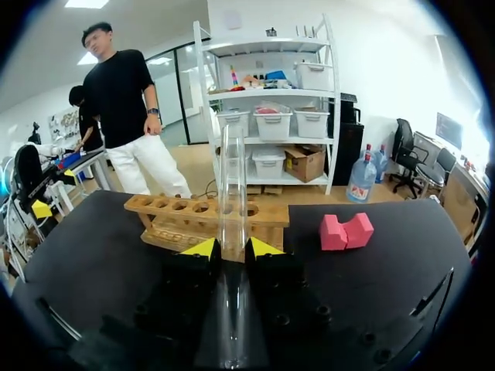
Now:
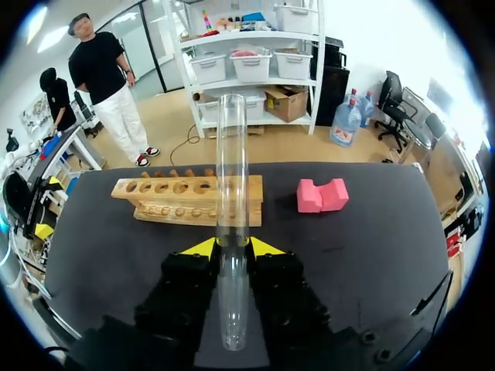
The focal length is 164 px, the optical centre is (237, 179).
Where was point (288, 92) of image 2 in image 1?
[306, 151]
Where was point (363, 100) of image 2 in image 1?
[377, 155]
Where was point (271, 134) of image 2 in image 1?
[288, 194]
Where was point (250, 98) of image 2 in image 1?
[271, 157]
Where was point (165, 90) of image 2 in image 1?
[189, 143]
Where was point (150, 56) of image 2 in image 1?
[178, 105]
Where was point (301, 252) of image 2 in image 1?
[325, 288]
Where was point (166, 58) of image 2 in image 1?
[193, 111]
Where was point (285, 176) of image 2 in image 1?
[306, 218]
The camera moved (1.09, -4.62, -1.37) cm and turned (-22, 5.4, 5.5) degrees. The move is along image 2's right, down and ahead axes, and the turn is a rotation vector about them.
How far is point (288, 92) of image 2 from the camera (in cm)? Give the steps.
Same point in image 1: (306, 151)
Lens distortion: too large to triangulate
Depth by eye ≈ 126.9 cm
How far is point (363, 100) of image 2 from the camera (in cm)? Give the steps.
Same point in image 1: (377, 155)
Lens distortion: too large to triangulate
Depth by eye ≈ 128.9 cm
